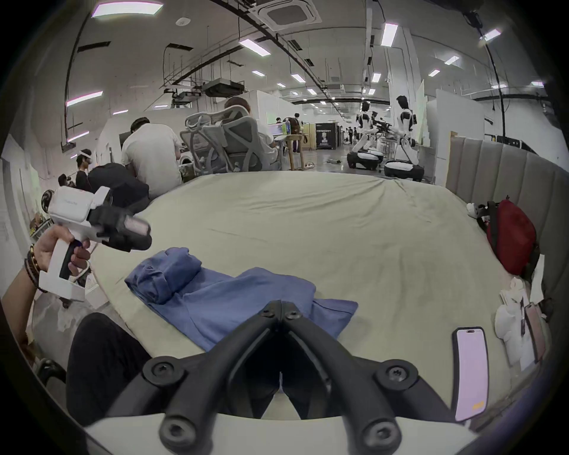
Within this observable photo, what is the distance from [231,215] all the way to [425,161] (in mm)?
3222

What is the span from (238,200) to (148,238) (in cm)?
45.5

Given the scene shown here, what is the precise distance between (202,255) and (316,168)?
314.5 cm

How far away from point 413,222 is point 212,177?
4.142 feet

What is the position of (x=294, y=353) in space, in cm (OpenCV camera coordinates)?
(0.5, 6.2, 6.9)

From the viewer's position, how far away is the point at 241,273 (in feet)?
1.051

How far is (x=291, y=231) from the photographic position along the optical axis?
44.1 cm

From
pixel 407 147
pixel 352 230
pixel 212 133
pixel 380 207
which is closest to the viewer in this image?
pixel 352 230

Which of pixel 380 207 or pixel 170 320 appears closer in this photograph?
pixel 170 320

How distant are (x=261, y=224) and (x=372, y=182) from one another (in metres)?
0.621

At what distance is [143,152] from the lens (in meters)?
0.832

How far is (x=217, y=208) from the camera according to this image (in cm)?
63.0

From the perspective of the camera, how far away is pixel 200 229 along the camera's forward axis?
1.620 ft

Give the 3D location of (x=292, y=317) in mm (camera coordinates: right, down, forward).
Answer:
(4, 48, 81)

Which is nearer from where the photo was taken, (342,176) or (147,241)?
(147,241)

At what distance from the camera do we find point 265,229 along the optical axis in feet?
1.516

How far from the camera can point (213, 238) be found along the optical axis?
44.2cm

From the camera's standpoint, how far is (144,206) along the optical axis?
0.796 m

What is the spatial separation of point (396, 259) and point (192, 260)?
413 mm

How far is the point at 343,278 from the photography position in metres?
0.285

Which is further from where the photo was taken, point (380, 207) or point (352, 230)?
point (380, 207)

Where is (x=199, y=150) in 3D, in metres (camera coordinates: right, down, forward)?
(-0.898, -0.813, 1.518)

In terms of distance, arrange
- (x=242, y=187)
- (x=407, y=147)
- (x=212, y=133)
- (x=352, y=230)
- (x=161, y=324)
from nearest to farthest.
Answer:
1. (x=161, y=324)
2. (x=352, y=230)
3. (x=242, y=187)
4. (x=212, y=133)
5. (x=407, y=147)
